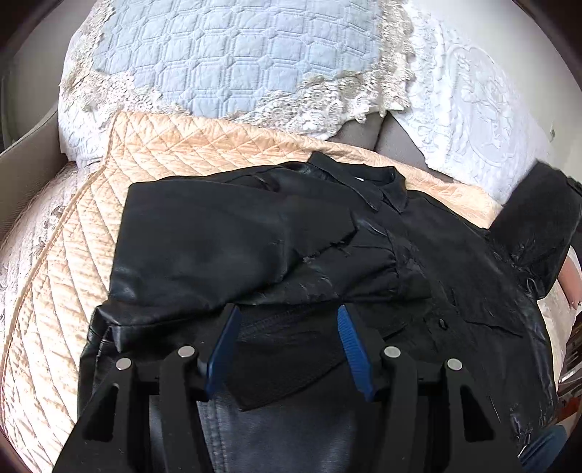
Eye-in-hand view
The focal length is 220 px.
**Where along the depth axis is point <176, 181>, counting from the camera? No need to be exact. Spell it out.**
Two hundred twenty-five millimetres

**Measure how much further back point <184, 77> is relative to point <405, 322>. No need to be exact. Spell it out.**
Seventy-nine millimetres

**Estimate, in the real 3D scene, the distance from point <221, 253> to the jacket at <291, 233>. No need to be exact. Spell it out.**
Sixty-five millimetres

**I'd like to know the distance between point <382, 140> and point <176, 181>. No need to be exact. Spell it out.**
Four hundred thirty-seven millimetres

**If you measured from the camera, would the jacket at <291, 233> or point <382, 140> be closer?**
The jacket at <291, 233>

